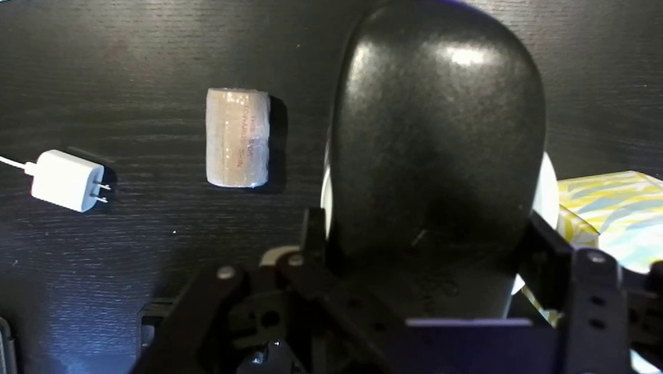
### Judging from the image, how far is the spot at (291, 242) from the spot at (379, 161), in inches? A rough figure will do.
12

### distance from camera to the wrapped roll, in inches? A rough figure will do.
14

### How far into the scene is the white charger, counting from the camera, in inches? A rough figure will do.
15

